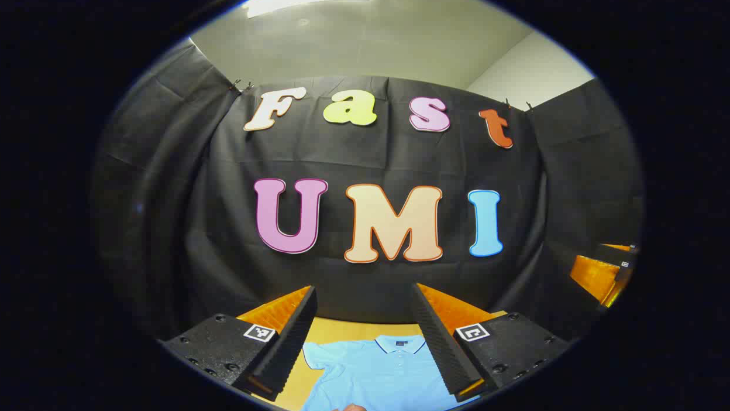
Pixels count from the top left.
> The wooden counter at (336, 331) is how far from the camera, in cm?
52.2 centimeters.
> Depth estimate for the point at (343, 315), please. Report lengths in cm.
59.6 centimeters.
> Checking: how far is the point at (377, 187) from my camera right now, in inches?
25.5 inches.
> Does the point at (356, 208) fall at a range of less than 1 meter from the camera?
Yes.
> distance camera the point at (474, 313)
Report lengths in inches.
3.3 inches.
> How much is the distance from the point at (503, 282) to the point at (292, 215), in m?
0.910 meters.
